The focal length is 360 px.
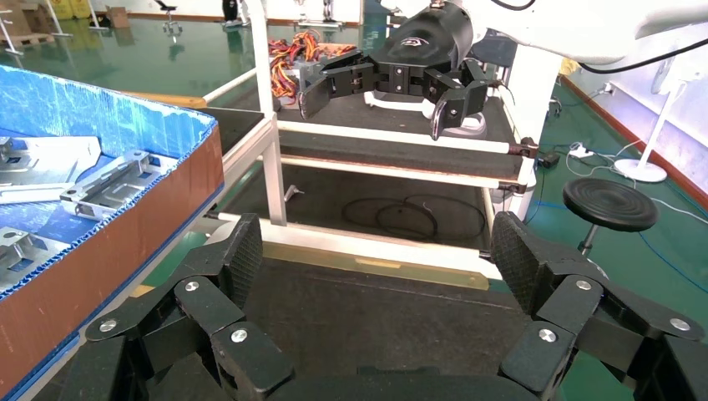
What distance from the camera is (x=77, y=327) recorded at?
251 mm

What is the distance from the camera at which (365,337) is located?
0.526 m

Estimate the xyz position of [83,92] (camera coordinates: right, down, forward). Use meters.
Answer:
(-0.341, -0.142, 0.453)

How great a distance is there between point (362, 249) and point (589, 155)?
8.781 feet

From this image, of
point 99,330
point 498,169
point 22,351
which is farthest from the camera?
point 498,169

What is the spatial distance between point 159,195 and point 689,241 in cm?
256.2

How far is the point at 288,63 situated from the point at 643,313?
60.62 inches

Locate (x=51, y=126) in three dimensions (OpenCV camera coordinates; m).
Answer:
(-0.408, -0.105, 0.483)

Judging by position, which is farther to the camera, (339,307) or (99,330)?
(339,307)

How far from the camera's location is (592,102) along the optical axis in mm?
3547

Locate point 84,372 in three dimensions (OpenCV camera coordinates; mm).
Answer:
(-58, 36, 77)

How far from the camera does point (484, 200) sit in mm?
1706

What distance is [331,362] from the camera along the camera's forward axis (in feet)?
1.614

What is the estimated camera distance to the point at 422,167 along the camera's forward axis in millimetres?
1024

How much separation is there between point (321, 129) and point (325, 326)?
671mm

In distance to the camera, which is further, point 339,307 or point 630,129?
point 630,129

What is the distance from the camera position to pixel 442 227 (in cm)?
152.4

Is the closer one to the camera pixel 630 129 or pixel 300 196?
pixel 300 196

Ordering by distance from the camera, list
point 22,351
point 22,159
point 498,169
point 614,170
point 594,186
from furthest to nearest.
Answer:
point 614,170, point 594,186, point 498,169, point 22,159, point 22,351

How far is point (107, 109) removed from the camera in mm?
456

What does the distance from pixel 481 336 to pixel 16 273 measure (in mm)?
545

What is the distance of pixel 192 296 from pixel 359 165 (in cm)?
93.6

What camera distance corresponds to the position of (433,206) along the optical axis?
5.399 ft
